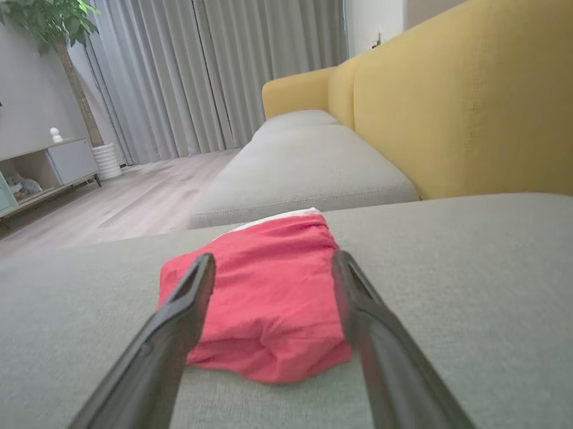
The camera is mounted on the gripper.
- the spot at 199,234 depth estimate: 481 mm
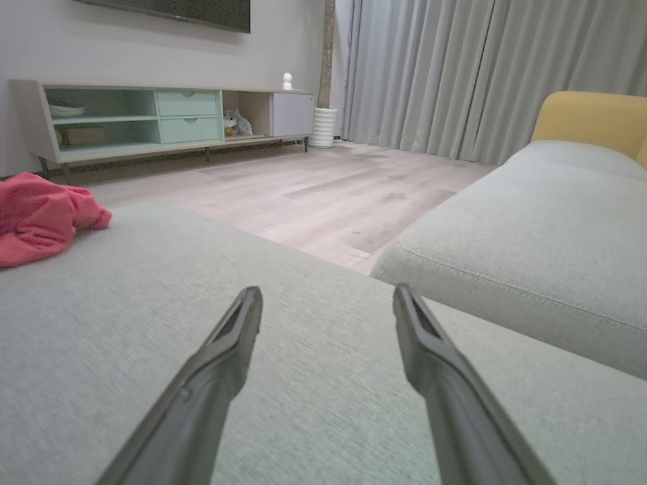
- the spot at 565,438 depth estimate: 168 mm
